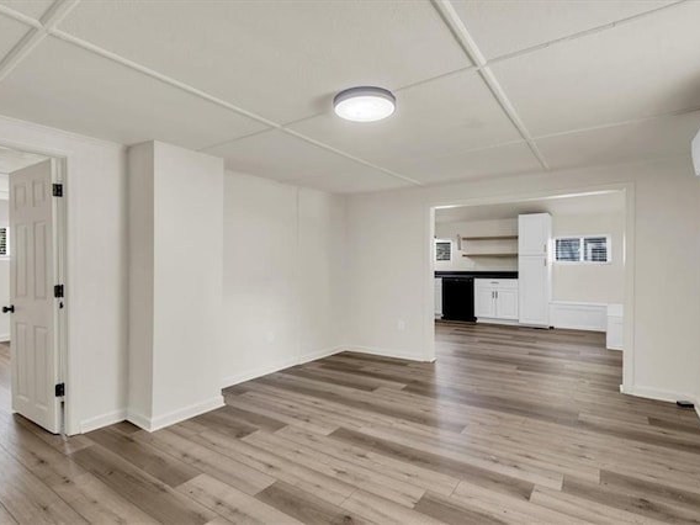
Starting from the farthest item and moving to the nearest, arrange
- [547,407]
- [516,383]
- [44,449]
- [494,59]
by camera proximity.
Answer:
1. [516,383]
2. [547,407]
3. [44,449]
4. [494,59]

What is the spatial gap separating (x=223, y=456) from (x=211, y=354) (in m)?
1.07

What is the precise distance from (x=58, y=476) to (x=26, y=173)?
2.37m

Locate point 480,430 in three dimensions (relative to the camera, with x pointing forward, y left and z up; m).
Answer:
(3.03, -1.01, -1.30)

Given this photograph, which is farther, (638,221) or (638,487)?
(638,221)

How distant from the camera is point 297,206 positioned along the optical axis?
495 cm

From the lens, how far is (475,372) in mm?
4633

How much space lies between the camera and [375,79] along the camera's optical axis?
6.51ft

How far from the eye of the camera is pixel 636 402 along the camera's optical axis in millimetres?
3609

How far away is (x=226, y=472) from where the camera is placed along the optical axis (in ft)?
7.92

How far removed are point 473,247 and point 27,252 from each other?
8.35 m

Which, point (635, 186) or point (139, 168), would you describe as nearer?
point (139, 168)

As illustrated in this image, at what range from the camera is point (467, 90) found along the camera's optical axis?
2138 millimetres

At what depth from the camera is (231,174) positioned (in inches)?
160

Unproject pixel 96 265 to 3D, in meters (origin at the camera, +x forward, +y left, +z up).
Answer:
(3.02, 2.00, -0.02)

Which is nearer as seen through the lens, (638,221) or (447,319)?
(638,221)

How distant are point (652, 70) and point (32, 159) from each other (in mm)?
5069

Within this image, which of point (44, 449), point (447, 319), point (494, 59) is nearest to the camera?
point (494, 59)

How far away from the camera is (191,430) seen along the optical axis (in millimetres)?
3010

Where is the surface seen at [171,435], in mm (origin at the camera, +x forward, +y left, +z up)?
(2917, 1353, -1314)

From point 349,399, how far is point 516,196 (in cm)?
289

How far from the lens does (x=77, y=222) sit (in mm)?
2899

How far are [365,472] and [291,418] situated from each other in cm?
103
